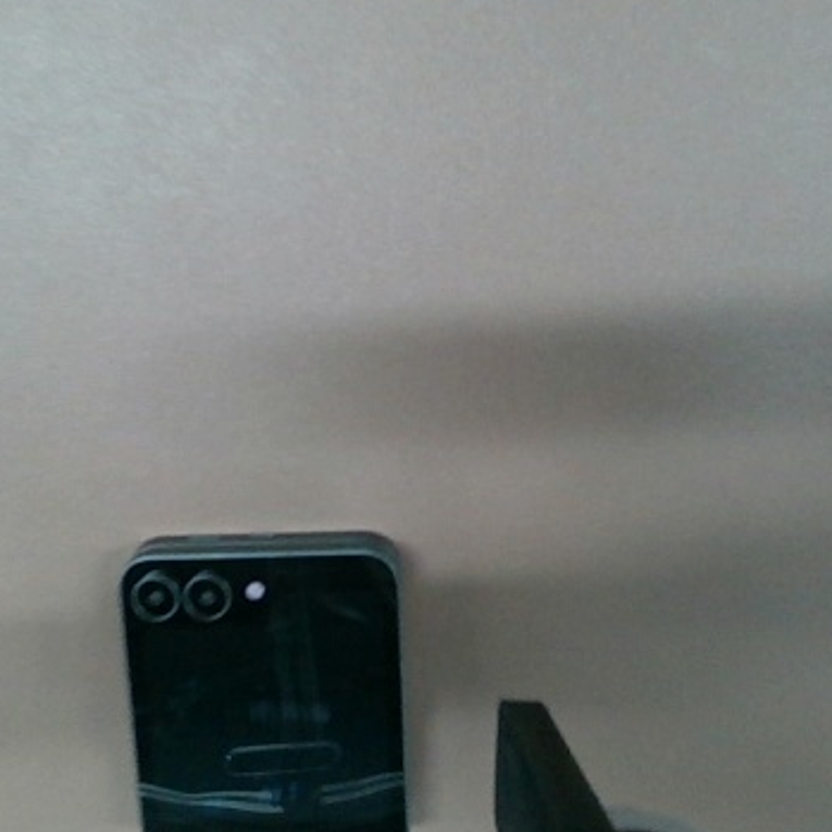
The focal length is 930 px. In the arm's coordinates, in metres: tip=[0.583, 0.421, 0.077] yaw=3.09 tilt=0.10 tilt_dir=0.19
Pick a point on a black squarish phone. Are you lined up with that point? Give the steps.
Black squarish phone: pixel (265, 690)
Where the gripper would land: (274, 590)
Error right in the image ~ -0.003 m
Error up in the image ~ -0.026 m
Image right, in the arm's axes = (cos(yaw), sin(yaw)) = (cos(3.09), sin(3.09)) = (-0.999, 0.052)
Image up, in the arm's axes = (-sin(yaw), cos(yaw)) = (-0.052, -0.999)
Move = error right * image right + error up * image up = -0.003 * (-0.999, 0.052) + (-0.026) * (-0.052, -0.999) = (0.004, 0.026) m
New position = tip + move = (0.583, 0.421) + (0.004, 0.026) = (0.587, 0.447) m
Length of the move = sqrt(0.004**2 + 0.026**2) = 0.026 m
Lined up (within 0.02 m)? 0.026 >= 0.02, so no
